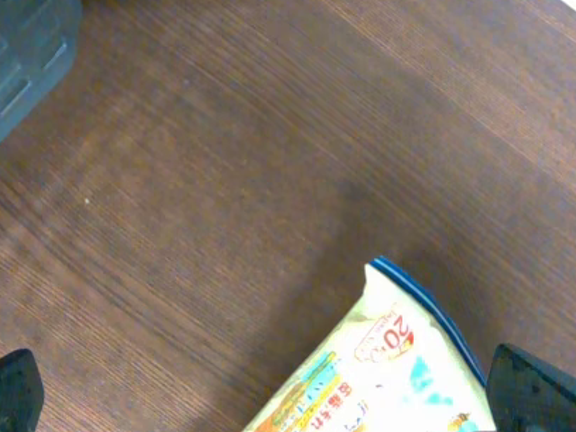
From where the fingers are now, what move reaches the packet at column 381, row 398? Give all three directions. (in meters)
Right: 0.067 m, down: 0.145 m, forward: 0.122 m.
